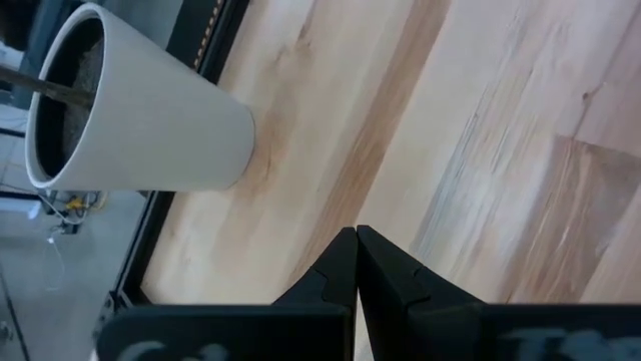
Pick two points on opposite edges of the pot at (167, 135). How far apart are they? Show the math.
True span ≈ 11.0 cm
Opposite edges: (139, 188), (140, 34)
Span in the image = √((140 − 139)² + (188 − 34)²) = 154 px
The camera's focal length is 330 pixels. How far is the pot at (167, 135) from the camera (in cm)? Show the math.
Depth = focal length × true span / span in the image = 330 × 11.0 / 154 = 23.6 cm
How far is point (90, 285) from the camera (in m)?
2.146
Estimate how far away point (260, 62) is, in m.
0.320
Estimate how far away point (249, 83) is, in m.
0.325
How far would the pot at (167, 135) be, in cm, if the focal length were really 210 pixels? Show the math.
Depth = focal length × true span / span in the image = 210 × 11.0 / 154 = 15.0 cm
